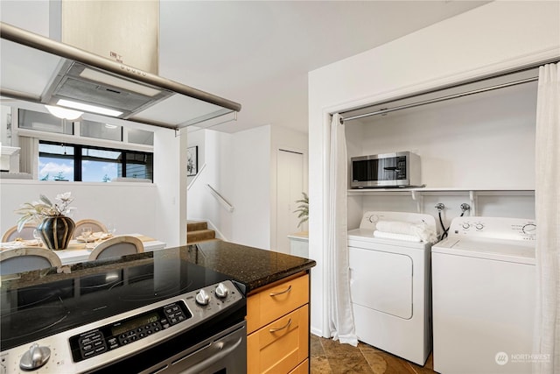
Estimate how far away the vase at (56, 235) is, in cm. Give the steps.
Edge pixels: (36, 229), (74, 229)
True size ≈ 32.1 cm
Size in the image = 74 − 36 = 38 px
Focal length ≈ 260 px
Depth = focal length × true size ÷ size in the image = 260 × 32.1 ÷ 38 = 219.6 cm
